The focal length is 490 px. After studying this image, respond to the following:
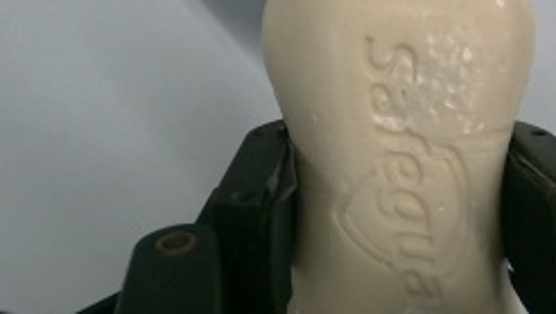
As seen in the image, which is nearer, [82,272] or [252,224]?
[252,224]

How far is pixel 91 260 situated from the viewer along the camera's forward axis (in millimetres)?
198

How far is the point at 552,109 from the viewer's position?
0.691ft

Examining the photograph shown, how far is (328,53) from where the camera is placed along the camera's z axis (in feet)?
0.257

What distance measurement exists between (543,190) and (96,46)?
0.186m

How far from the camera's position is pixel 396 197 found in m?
0.081

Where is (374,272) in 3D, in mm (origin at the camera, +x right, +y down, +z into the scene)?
(17, 20, 83)

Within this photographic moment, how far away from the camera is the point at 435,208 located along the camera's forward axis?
8.0 cm

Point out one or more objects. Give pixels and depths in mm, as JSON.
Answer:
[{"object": "tabletop", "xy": [21, 86], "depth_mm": 207}]

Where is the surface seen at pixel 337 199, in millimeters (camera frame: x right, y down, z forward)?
(10, 7, 83)

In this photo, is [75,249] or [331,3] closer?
[331,3]

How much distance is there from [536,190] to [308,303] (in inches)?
1.75

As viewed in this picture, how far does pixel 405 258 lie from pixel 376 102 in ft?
0.088

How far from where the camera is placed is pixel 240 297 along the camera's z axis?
0.077 m

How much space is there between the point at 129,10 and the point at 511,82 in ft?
0.569

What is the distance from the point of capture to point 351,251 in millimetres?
84

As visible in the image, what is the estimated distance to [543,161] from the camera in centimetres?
7.8
